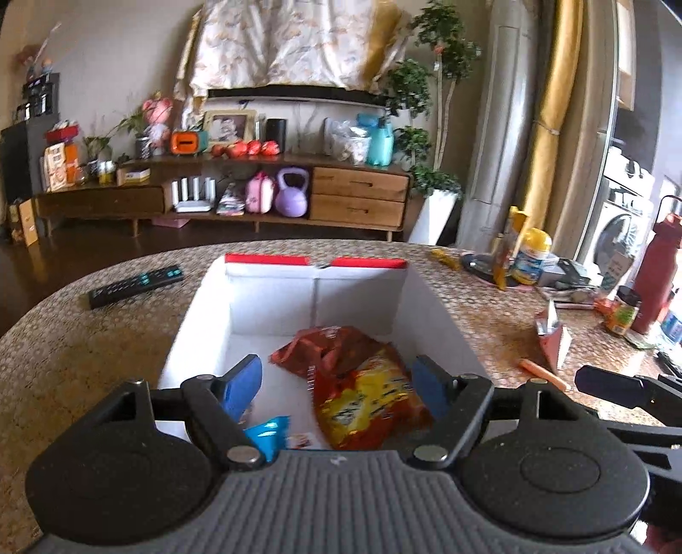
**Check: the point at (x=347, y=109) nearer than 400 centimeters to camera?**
yes

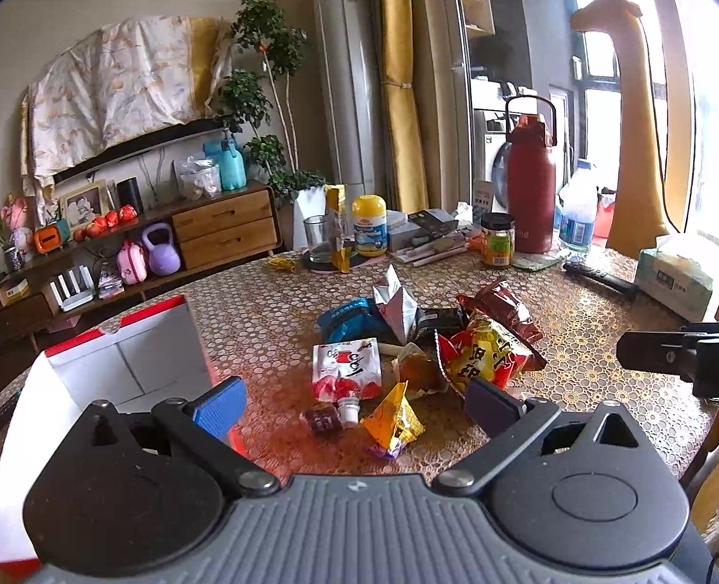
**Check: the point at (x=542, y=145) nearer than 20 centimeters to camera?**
no

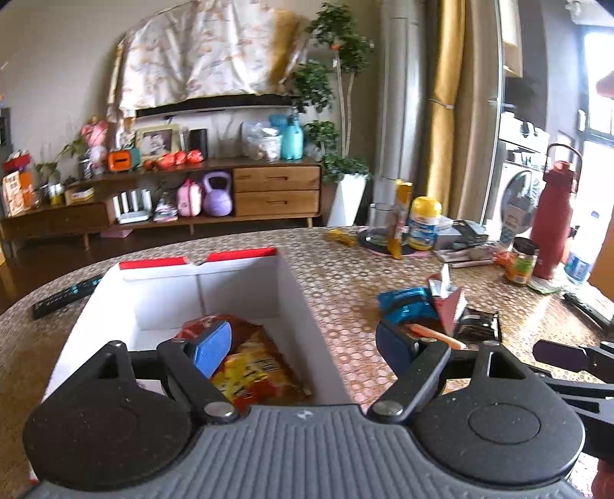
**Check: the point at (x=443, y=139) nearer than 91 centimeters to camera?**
no

